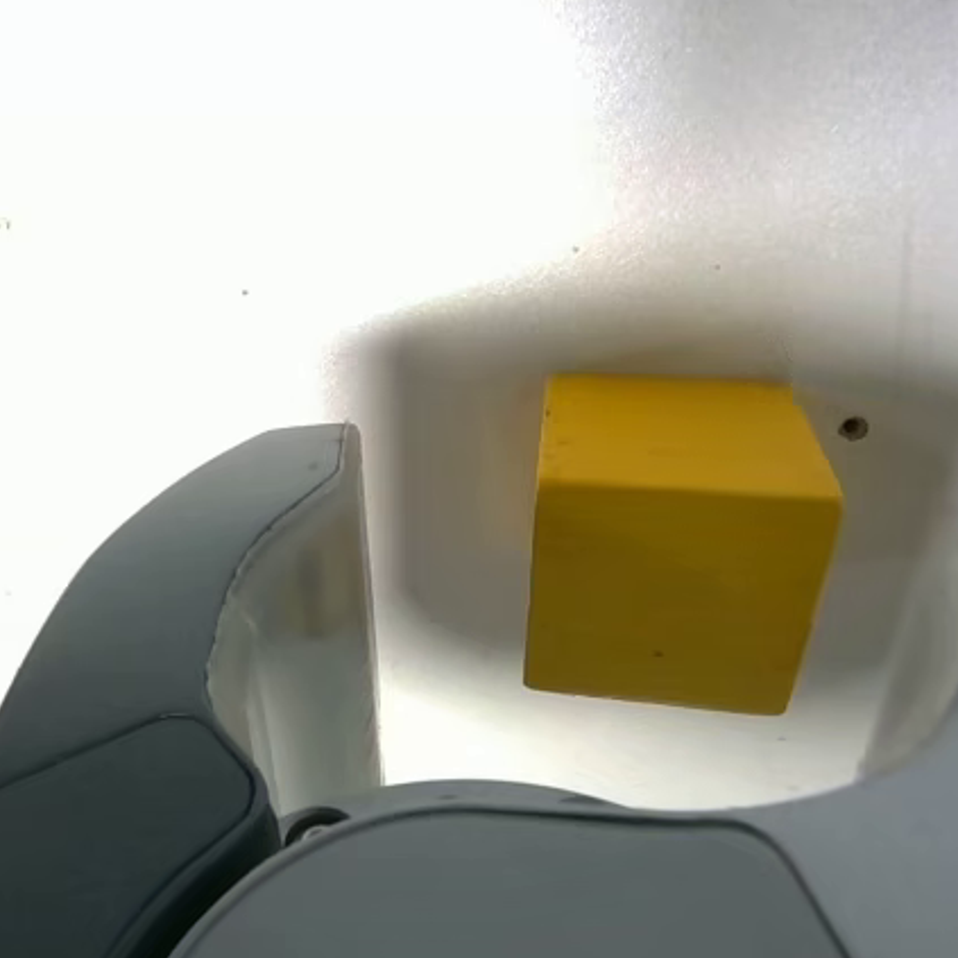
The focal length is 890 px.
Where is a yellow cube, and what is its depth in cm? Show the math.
Pixel: (680, 544)
Endpoints: (533, 526), (832, 556)
Apparent size = √((832 - 533)² + (556 - 526)²) = 301 px
Real size ≈ 3.9 cm
Distance from the camera = focal length × real size / apparent size = 890 × 3.9 / 301 = 11.5 cm
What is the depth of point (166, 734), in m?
0.07
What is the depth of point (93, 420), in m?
0.18
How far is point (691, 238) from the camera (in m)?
0.14
